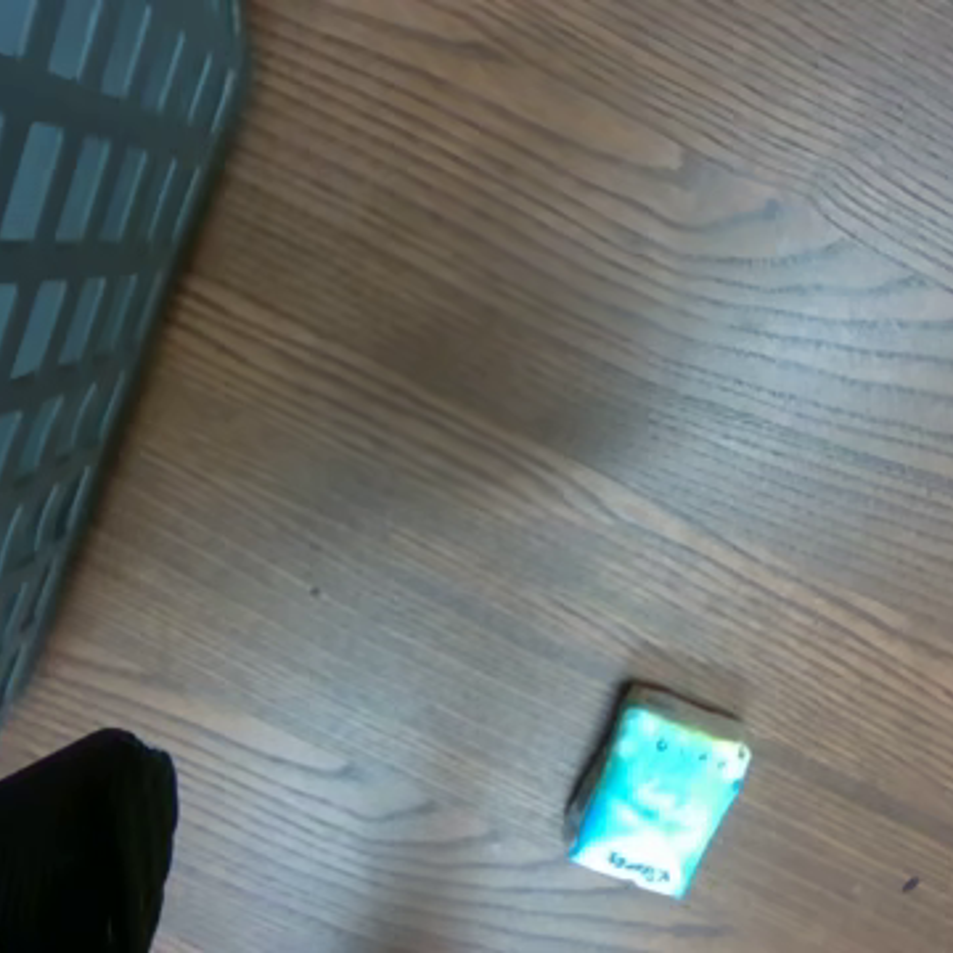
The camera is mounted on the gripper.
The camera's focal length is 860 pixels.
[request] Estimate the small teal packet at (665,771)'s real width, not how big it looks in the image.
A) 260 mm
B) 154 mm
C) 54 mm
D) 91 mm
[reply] C
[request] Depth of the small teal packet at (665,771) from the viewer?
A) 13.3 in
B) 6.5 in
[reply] A
